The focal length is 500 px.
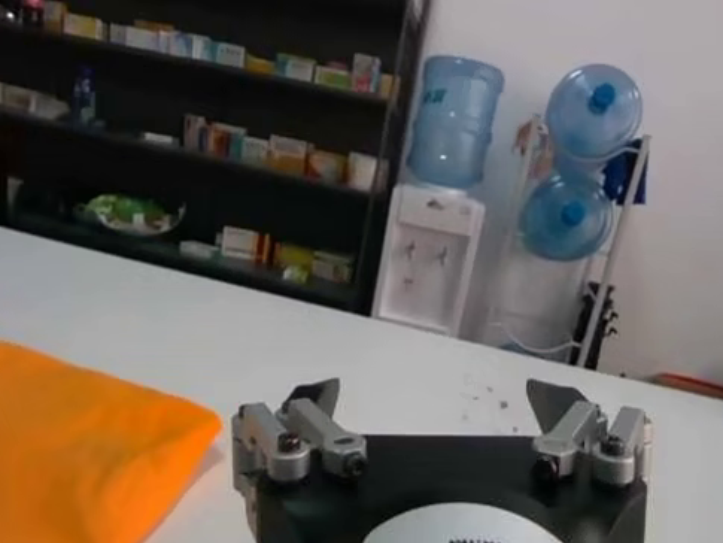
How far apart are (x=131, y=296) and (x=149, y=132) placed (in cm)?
165.7

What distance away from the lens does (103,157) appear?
2.126 metres

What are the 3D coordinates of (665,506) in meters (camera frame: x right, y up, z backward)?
(0.254, -0.196, -0.383)

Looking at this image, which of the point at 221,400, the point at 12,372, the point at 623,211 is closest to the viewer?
the point at 12,372

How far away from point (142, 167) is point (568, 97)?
5.413 ft

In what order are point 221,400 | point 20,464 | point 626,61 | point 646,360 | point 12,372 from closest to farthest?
point 20,464 → point 12,372 → point 221,400 → point 626,61 → point 646,360

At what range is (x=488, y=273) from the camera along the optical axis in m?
1.895

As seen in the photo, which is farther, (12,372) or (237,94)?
(237,94)

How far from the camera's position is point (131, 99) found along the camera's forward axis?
2.048 meters

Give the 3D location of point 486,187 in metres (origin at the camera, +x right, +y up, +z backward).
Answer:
(0.473, 0.317, -1.821)

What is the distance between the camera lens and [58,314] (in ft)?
1.822

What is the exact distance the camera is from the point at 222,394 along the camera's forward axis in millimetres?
451

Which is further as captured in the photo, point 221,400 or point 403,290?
point 403,290

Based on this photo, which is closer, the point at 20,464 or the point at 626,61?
the point at 20,464

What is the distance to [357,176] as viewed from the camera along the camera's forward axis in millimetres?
1696

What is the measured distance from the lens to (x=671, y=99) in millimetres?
1611

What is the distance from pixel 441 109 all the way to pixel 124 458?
138.6cm

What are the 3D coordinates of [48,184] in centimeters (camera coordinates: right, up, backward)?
(-126.9, 35.5, -214.3)

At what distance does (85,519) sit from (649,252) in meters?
1.929

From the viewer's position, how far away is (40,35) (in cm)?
186.0

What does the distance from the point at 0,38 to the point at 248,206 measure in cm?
119.0

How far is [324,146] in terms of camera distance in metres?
1.907

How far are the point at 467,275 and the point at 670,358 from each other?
0.976m
